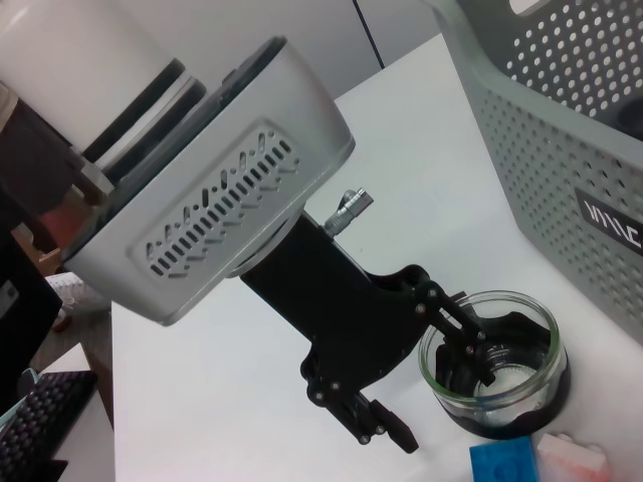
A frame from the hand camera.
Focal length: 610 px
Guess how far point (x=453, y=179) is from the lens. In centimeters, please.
52.5cm
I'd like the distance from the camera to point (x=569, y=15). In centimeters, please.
41.0cm
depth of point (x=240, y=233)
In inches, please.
8.2in
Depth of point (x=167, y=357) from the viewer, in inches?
20.9in
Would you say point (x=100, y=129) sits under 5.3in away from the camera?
nope
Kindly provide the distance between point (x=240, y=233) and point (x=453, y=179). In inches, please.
13.8in
